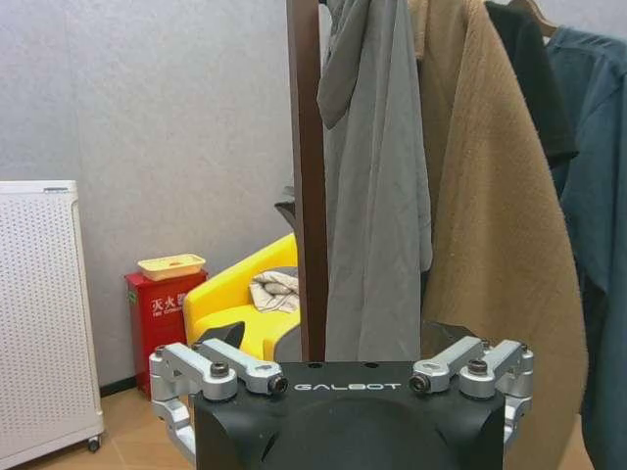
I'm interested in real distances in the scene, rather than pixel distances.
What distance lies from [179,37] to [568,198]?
1.99m

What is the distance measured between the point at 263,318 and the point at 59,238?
83.5 cm

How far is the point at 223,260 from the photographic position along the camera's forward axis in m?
2.20

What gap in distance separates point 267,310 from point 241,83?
1.28m

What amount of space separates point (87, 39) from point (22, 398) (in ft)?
4.84

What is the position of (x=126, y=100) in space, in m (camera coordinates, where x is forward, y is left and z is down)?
(1.805, 0.889, -0.662)

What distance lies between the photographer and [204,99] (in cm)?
204.1

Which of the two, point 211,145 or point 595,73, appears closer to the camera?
point 595,73

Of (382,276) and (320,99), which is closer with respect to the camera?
(382,276)

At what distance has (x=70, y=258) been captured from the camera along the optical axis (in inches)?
53.87

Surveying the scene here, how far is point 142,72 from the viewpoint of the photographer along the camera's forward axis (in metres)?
1.84

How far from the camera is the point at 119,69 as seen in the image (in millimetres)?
1771

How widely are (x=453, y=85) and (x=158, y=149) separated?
71.01 inches

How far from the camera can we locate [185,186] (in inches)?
79.68

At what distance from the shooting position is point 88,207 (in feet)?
5.72

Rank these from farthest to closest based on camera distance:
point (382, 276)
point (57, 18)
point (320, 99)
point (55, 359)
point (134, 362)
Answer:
point (134, 362)
point (57, 18)
point (55, 359)
point (320, 99)
point (382, 276)

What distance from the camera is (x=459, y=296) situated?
1.233 feet

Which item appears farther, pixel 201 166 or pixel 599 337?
pixel 201 166

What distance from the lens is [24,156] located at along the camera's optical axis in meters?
1.58

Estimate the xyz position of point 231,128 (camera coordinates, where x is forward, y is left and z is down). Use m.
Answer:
(2.155, 0.469, -0.627)

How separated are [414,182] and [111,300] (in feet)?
6.13

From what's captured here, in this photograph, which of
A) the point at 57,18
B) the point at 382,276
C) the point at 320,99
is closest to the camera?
the point at 382,276

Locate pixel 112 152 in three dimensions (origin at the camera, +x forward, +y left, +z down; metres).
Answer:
(1.786, 0.947, -0.413)
